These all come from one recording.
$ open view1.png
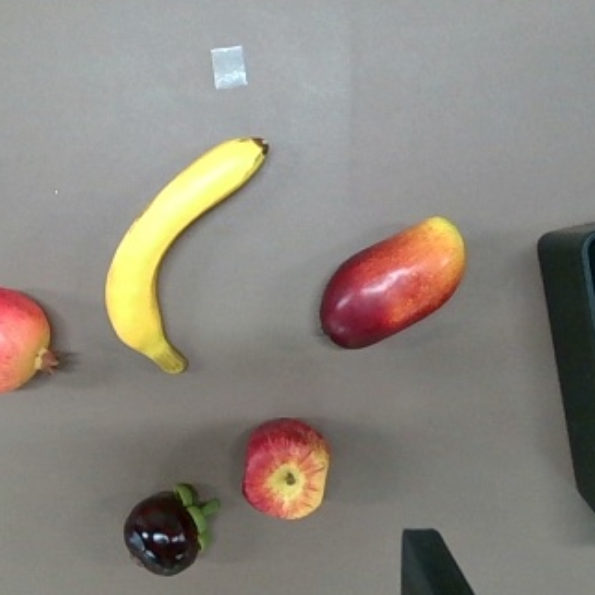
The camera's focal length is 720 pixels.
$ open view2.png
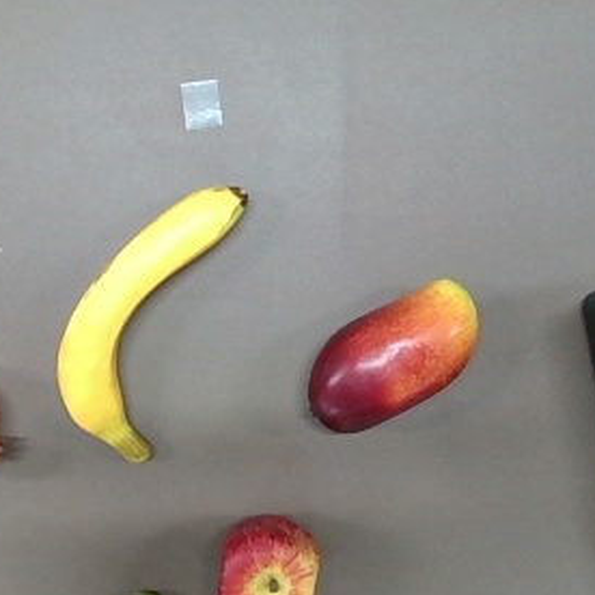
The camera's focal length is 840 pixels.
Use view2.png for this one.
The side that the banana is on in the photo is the left.
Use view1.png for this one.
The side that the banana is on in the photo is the left.
